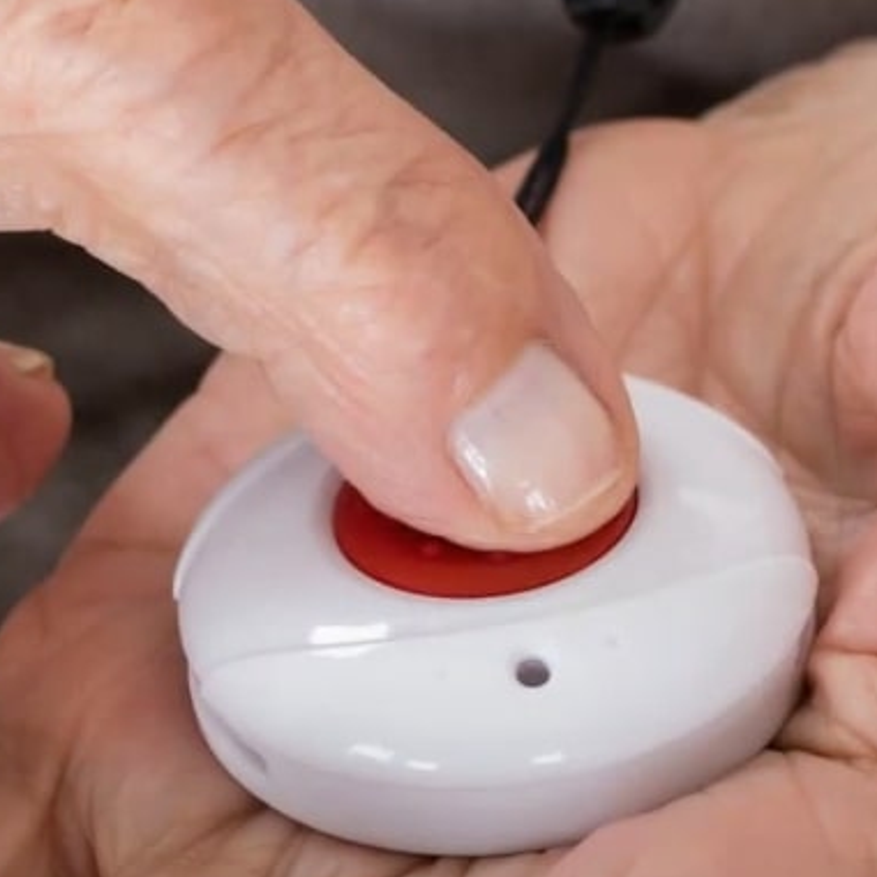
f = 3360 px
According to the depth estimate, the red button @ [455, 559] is 23 cm from the camera.
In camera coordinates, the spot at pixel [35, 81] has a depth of 22 cm.
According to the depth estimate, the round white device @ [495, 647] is 23 cm from the camera.
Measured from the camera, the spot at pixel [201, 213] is 22 cm away.
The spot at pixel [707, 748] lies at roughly 22 cm from the camera.
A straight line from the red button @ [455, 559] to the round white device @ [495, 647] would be 1 cm long.
